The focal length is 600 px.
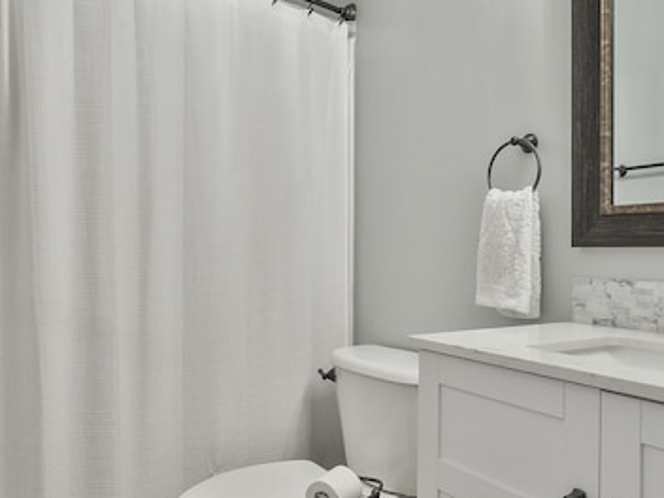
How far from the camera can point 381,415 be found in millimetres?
1583

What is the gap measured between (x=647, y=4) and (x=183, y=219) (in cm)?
131

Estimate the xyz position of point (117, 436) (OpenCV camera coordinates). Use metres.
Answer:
(-0.60, 0.52, 1.64)

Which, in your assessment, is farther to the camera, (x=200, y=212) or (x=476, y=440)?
(x=200, y=212)

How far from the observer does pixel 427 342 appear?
1.12 m

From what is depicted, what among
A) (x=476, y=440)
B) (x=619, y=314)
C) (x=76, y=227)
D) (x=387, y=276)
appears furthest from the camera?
(x=387, y=276)

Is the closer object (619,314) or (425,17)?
(619,314)

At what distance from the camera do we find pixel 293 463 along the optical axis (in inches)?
69.4

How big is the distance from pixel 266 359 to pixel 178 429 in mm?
350

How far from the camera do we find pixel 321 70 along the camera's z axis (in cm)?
207

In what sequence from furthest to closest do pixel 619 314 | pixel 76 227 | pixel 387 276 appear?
pixel 387 276
pixel 76 227
pixel 619 314

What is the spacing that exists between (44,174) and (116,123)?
9.7 inches

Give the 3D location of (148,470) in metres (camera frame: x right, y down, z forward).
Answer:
(-0.53, 0.64, 1.71)

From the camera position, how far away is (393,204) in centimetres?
198

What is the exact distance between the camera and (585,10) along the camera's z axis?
1.37 meters

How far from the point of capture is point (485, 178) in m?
1.65

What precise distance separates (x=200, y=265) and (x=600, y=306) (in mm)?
1118

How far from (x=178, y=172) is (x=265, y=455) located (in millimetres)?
949

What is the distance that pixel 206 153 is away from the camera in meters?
1.83

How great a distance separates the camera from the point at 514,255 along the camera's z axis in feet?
4.78

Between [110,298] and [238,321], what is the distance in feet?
1.35

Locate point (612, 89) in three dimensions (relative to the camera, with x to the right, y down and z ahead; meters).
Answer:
(0.62, -0.35, 1.33)

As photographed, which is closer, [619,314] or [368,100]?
[619,314]
